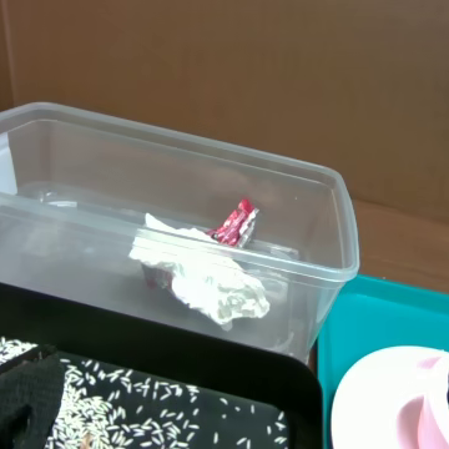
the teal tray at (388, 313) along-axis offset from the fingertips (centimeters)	25
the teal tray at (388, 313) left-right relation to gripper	right
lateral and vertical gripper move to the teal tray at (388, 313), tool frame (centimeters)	right by 13 / down by 18
